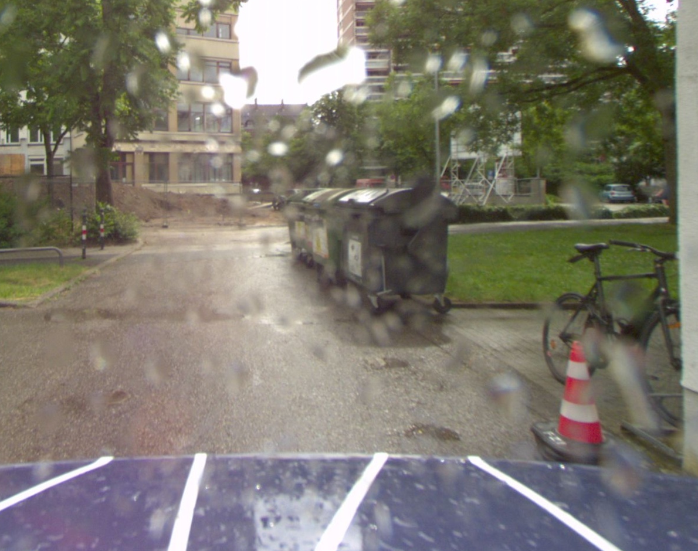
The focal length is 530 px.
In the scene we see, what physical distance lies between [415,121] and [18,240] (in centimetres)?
1341

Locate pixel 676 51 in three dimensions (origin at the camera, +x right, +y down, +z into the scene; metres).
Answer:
(1.44, -1.05, 2.83)

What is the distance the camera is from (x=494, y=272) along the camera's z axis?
980 centimetres

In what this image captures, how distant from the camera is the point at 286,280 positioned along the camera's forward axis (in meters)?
9.36

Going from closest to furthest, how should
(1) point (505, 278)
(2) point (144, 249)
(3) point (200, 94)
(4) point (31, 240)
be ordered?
(1) point (505, 278) < (4) point (31, 240) < (2) point (144, 249) < (3) point (200, 94)

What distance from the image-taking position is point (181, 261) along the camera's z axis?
11621mm

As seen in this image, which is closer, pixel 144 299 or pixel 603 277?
pixel 603 277

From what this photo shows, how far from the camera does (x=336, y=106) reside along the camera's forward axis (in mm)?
54076

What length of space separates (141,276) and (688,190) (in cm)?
830

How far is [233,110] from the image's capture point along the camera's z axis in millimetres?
43185

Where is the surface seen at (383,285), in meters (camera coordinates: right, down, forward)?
(0.28, 0.09, 6.34)

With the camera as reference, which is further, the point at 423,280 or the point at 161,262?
the point at 161,262

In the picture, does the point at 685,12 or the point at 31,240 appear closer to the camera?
the point at 685,12

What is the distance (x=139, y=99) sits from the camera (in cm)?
1079

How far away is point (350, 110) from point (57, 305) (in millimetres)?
49704

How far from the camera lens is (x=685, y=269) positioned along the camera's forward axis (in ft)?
9.64

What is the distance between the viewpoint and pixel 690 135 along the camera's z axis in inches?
113

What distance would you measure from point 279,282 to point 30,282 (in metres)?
4.19

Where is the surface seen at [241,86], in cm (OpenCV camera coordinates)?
(-909, -1591, 4310)

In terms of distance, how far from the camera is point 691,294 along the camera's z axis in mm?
3003

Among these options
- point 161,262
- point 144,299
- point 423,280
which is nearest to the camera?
point 423,280

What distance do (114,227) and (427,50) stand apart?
1040 centimetres

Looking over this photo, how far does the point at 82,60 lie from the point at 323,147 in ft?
154
